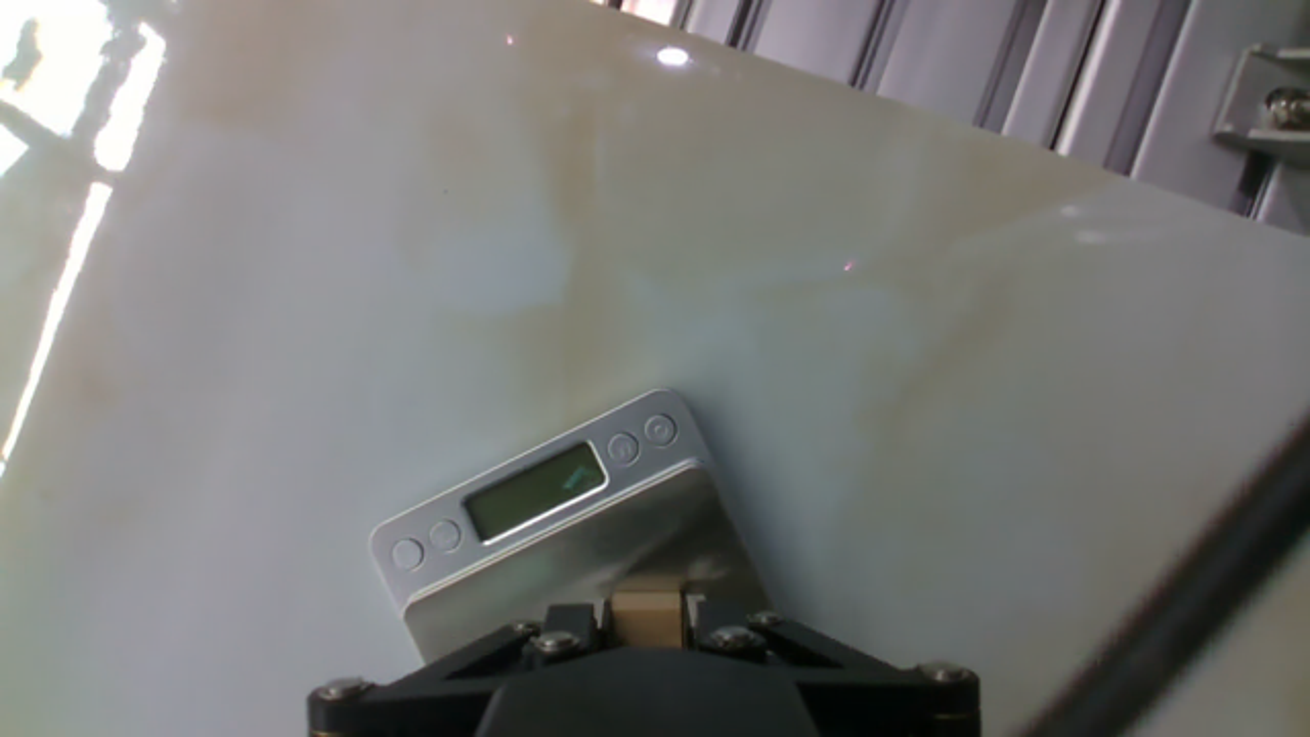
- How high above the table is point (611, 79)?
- Its height is 0 centimetres.
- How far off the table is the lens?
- It's 28 centimetres up.
